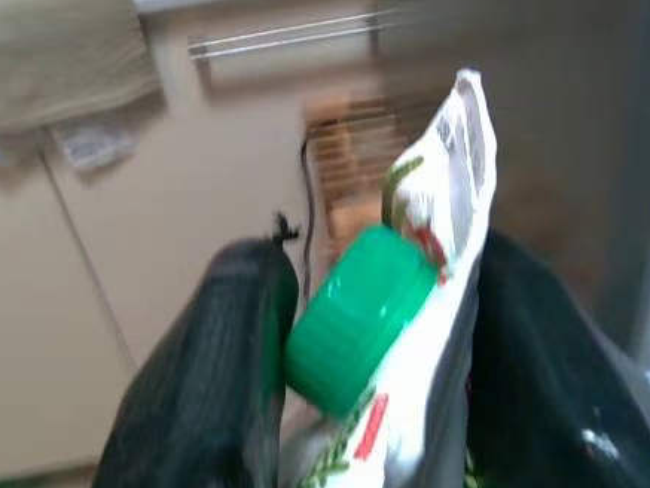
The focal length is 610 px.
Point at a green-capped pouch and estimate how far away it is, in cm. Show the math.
Position in the image: (403, 323)
Opposite edges: (321, 301), (475, 317)
Apparent span = √((475 - 321)² + (317 - 301)²) = 155 px
Real span ≈ 2.0 cm
Distance = focal length × real span / apparent span = 610 × 2.0 / 155 = 7.9 cm
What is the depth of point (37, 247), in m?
0.718
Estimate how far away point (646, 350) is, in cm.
26.8
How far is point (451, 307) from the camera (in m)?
0.072
